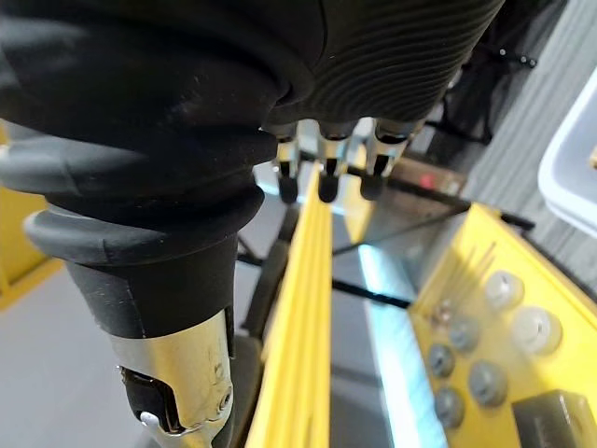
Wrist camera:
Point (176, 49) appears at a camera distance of 42mm.
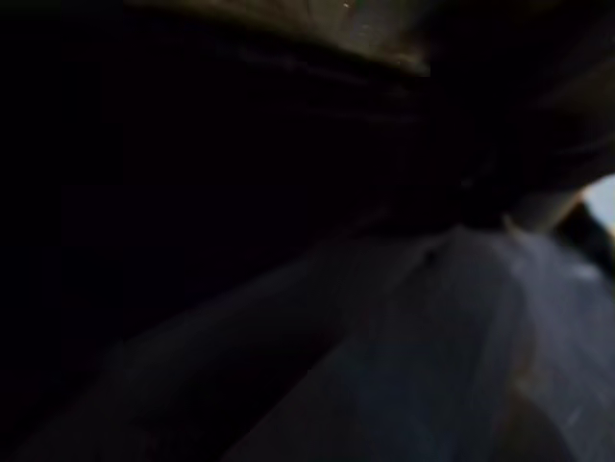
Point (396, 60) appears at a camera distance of 61mm.
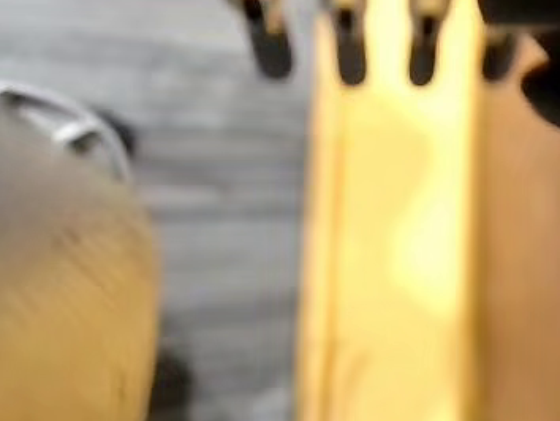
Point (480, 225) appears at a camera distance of 405mm.
